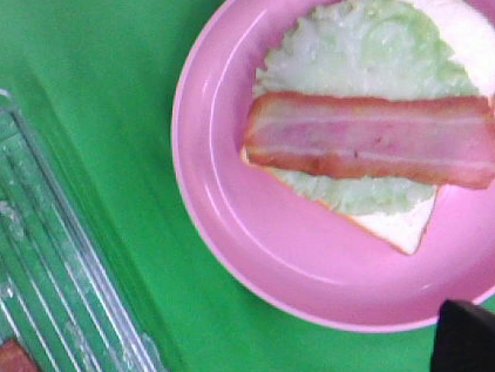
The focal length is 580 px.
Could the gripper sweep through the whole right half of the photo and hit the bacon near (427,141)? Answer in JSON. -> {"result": "yes"}
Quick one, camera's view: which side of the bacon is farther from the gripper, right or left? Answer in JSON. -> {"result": "right"}
